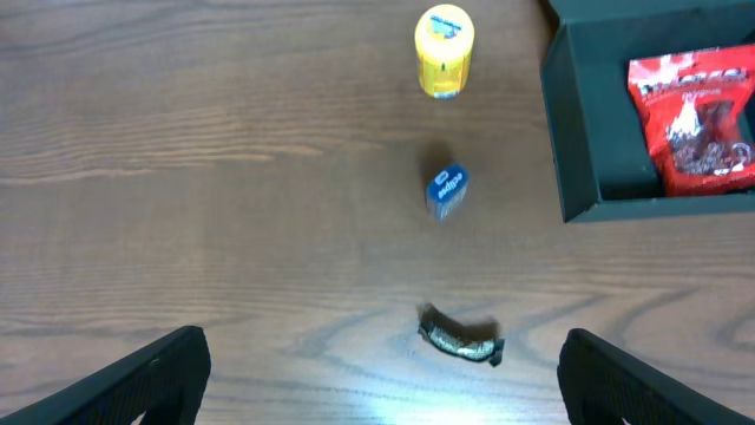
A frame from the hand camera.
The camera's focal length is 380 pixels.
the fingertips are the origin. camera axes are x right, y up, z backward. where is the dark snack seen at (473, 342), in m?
0.088, -0.087, -0.260
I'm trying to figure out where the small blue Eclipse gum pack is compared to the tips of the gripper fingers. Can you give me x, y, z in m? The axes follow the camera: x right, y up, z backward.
0.060, 0.054, -0.245
